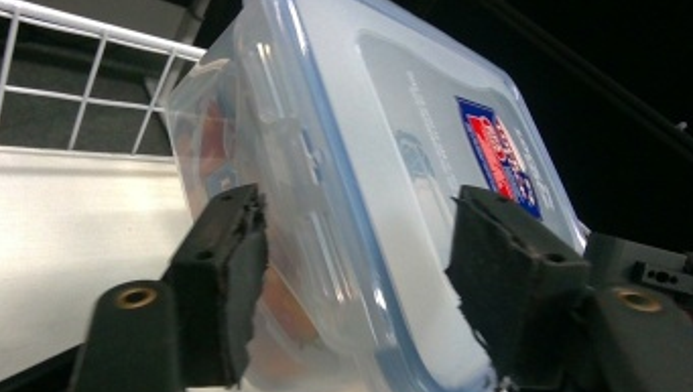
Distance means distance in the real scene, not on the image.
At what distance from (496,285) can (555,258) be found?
0.54 inches

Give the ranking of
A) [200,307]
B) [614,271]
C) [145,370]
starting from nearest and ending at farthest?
[145,370], [200,307], [614,271]

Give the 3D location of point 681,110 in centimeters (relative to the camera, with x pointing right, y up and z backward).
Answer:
(79.7, 20.3, -110.5)

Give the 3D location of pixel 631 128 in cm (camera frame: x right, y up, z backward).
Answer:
(65.3, 15.4, -105.9)

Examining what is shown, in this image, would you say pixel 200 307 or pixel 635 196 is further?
pixel 635 196

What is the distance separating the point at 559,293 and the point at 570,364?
0.013m

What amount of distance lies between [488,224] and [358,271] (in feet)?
0.131

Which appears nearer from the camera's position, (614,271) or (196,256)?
(196,256)

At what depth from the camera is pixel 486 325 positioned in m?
0.094

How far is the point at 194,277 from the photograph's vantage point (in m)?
0.074

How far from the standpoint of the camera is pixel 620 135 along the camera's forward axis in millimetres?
1070

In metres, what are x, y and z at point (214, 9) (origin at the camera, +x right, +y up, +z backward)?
(-0.465, 0.656, -1.534)

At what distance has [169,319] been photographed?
2.51 inches

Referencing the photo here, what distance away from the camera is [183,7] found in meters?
1.563

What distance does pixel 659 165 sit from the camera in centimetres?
102.7

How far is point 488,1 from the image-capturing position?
3.995 ft

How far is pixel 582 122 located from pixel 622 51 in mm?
267

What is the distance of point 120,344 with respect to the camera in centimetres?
5.9

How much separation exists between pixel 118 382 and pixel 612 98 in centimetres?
123.8

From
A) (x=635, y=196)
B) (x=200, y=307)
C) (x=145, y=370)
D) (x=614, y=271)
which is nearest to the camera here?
(x=145, y=370)

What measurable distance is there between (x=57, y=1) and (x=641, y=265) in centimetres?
171.5

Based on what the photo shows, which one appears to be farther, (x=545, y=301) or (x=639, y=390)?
(x=545, y=301)

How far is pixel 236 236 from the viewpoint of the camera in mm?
85
